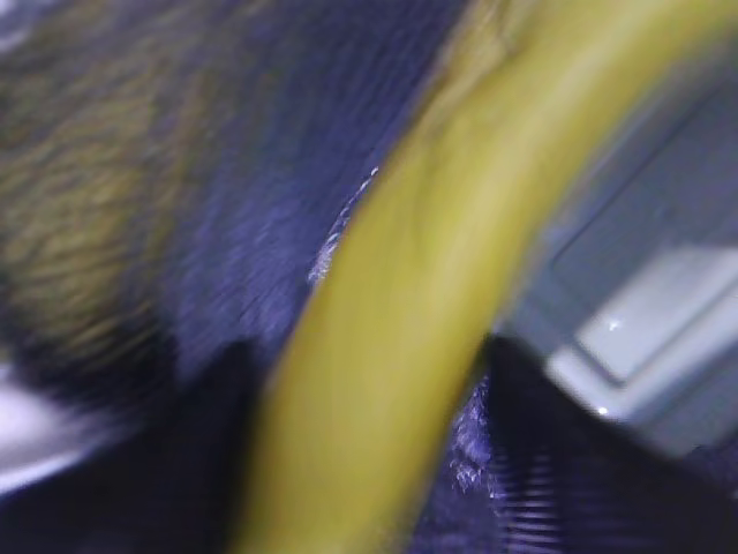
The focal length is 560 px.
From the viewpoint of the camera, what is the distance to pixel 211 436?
0.080 meters

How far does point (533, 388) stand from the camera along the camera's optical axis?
3.60 inches

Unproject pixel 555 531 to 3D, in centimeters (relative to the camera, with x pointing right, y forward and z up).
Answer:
(2.0, 6.1, -3.0)

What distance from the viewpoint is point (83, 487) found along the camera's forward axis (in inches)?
2.66

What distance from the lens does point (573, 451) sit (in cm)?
7.6

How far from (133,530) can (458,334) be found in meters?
0.050

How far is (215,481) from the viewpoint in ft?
0.226

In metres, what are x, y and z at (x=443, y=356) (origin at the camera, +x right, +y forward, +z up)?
(0.011, 0.088, -0.016)

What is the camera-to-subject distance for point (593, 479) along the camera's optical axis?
0.230 ft

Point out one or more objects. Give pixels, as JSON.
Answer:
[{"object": "lunch box", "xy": [646, 329]}, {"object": "yellow banana", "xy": [404, 300]}]

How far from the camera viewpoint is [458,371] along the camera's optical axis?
0.091 metres

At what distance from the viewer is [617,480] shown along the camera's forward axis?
7.0 centimetres
